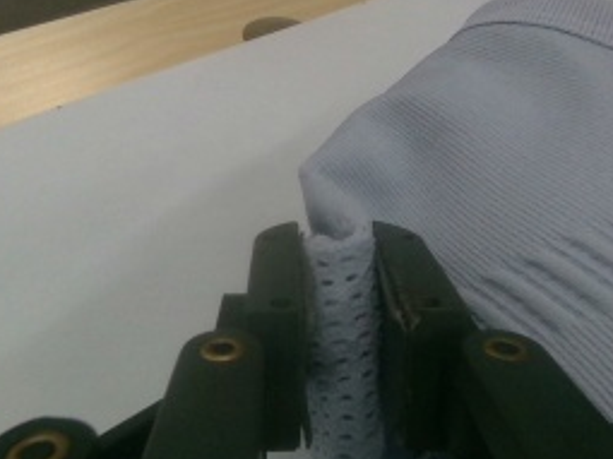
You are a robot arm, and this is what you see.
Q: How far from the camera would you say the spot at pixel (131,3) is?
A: ~326 millimeters
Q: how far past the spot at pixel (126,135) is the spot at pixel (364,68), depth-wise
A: ~60 millimeters
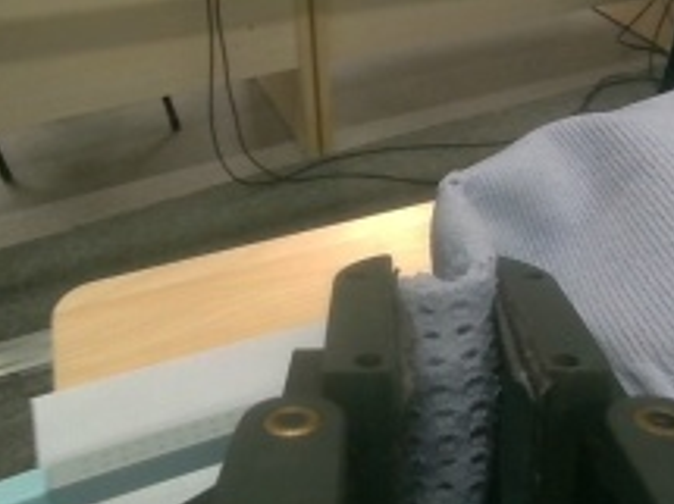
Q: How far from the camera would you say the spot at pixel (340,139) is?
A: ~1686 millimeters
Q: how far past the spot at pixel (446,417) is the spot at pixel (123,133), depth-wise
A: ~1622 millimeters
